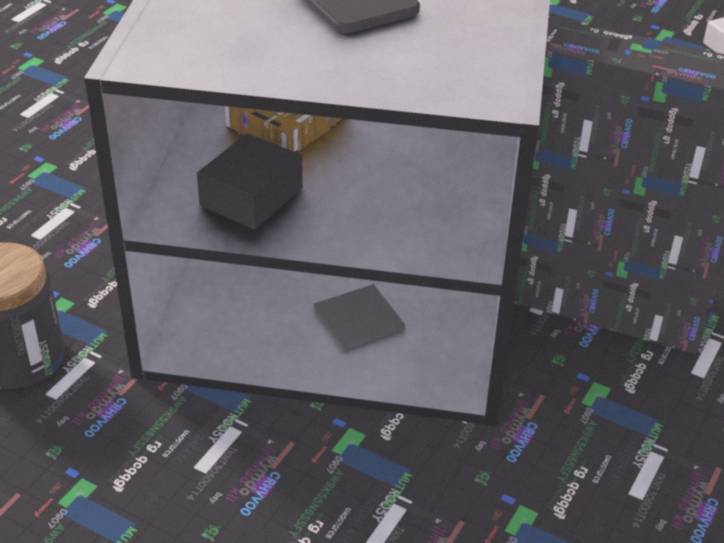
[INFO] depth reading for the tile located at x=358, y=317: 1089 mm
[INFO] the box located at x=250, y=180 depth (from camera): 947 mm
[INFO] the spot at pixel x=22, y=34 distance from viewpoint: 1489 mm
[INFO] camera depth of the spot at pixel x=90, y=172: 1275 mm
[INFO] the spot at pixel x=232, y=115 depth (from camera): 1047 mm
